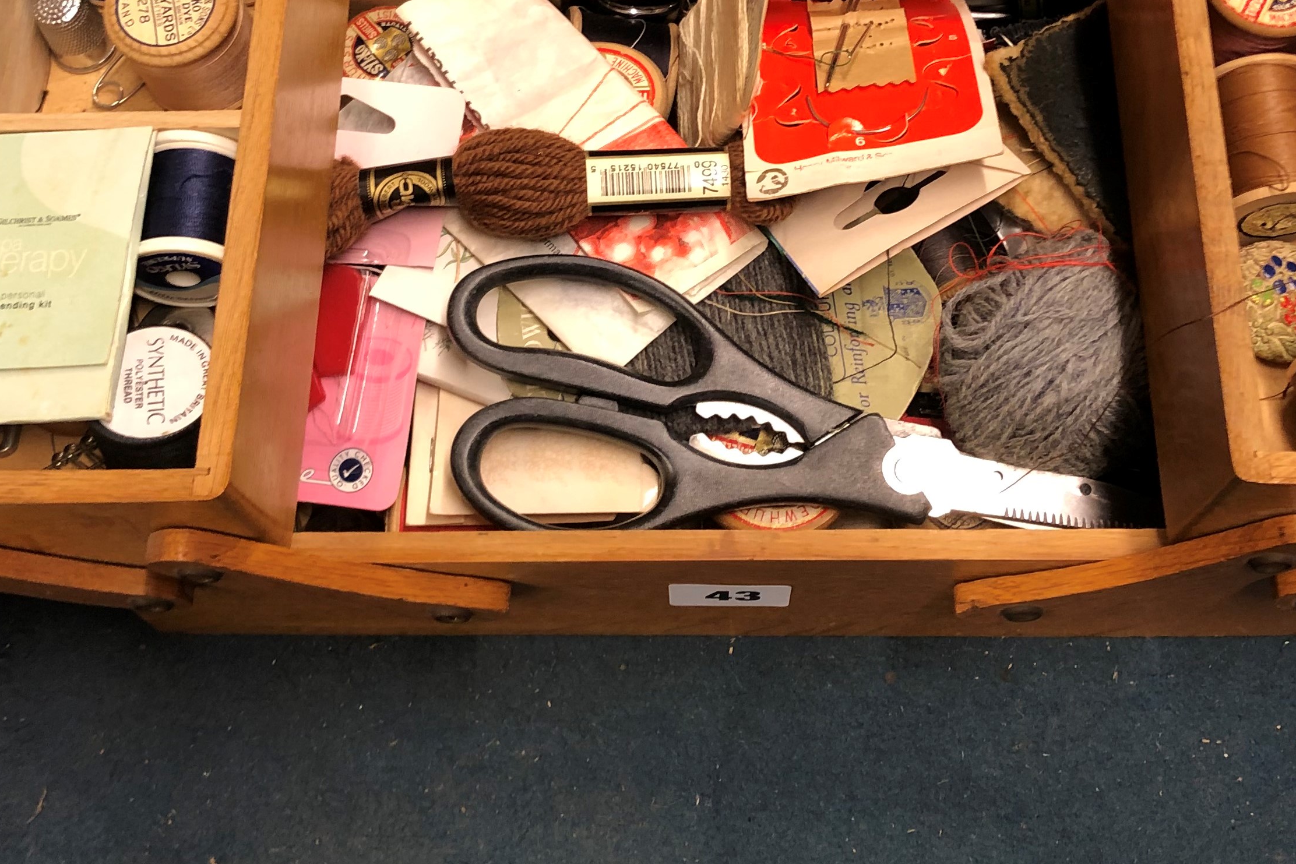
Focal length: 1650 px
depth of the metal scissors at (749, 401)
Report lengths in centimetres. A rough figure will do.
47
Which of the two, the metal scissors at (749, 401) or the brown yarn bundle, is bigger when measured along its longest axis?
metal scissors
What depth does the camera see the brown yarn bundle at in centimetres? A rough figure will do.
47
